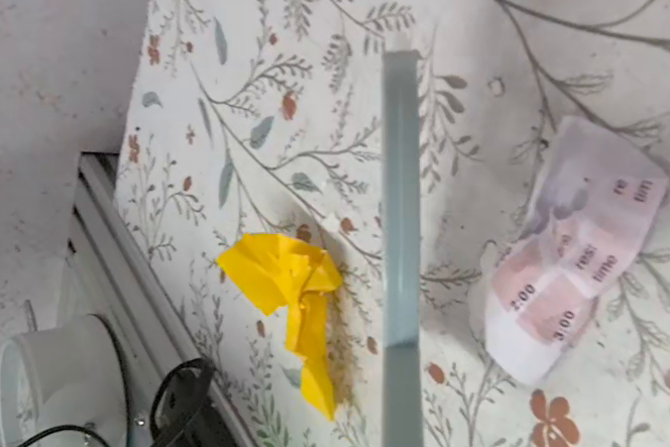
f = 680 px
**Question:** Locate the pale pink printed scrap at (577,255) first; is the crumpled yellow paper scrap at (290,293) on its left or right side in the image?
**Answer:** left

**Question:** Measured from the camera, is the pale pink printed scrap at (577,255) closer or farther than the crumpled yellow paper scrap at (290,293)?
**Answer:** closer

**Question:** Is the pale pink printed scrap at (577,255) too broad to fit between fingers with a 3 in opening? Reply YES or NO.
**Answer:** NO.

